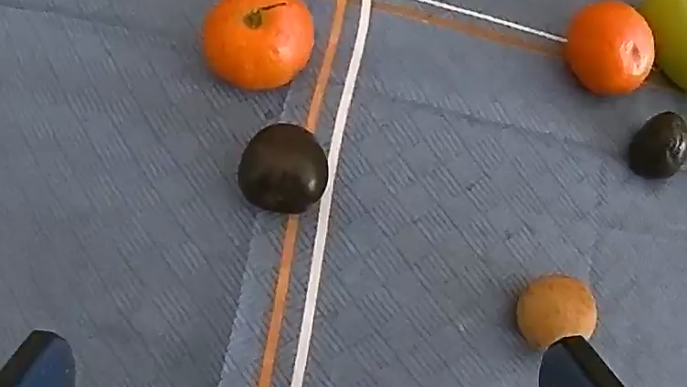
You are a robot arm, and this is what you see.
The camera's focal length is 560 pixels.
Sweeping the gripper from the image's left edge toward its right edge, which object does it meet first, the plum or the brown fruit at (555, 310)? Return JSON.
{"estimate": "the plum"}
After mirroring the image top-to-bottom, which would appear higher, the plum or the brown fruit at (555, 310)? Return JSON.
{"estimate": "the brown fruit"}
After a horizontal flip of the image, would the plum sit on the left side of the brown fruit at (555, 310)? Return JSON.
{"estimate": "no"}
